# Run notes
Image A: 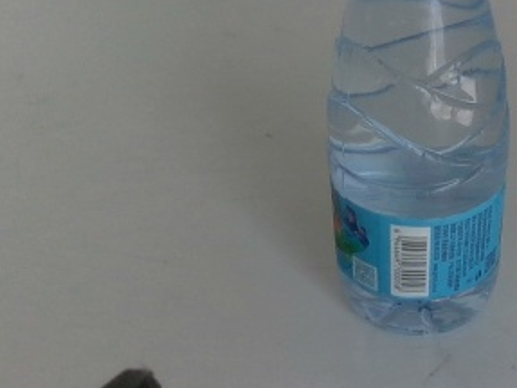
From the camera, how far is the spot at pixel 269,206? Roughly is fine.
15 inches.
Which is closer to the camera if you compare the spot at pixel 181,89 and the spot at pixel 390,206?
The spot at pixel 390,206.
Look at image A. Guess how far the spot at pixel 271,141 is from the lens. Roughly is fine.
17 inches.
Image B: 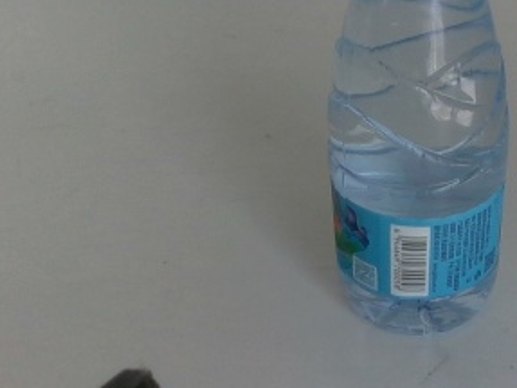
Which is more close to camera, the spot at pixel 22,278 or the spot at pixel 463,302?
The spot at pixel 463,302.
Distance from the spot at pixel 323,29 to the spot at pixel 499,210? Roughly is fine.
11 inches.
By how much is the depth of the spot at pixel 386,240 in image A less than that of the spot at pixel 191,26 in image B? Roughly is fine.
11 inches.
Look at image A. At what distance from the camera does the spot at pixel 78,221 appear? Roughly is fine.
16 inches.
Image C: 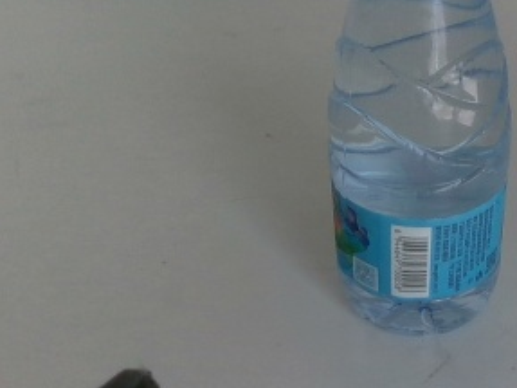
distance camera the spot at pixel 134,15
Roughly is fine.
23 inches.
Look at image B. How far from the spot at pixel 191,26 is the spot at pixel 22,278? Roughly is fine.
10 inches.
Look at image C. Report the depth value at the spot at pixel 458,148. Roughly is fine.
10 inches.
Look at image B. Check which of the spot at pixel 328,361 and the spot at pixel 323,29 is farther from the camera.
The spot at pixel 323,29.
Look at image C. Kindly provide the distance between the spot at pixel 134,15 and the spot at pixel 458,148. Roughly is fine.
15 inches.
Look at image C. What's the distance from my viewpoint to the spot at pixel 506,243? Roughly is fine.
14 inches.
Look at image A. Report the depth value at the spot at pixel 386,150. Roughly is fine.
10 inches.
